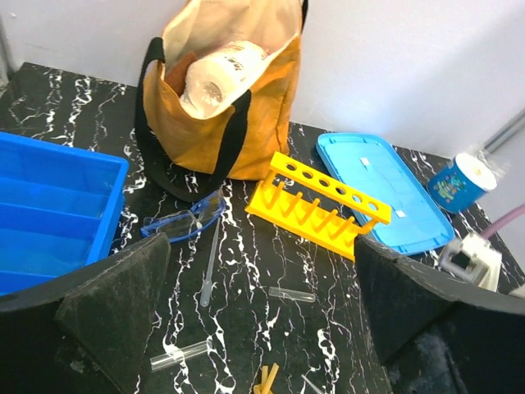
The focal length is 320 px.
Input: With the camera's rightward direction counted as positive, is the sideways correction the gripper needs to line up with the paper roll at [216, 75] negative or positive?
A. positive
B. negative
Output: B
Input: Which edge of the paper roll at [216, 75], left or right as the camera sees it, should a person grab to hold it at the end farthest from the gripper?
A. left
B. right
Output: A
